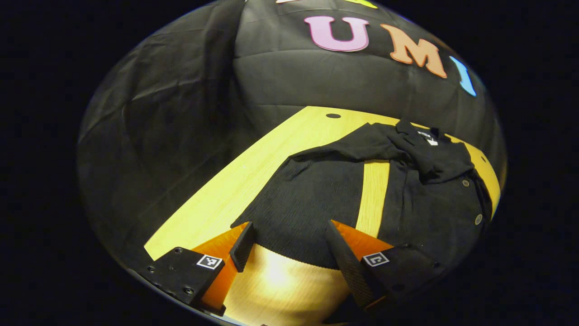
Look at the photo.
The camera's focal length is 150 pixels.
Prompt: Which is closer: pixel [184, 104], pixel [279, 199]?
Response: pixel [279, 199]

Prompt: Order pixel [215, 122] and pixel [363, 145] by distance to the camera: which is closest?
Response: pixel [363, 145]

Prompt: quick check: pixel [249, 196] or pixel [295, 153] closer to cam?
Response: pixel [249, 196]

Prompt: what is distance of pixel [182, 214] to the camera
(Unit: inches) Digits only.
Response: 5.8

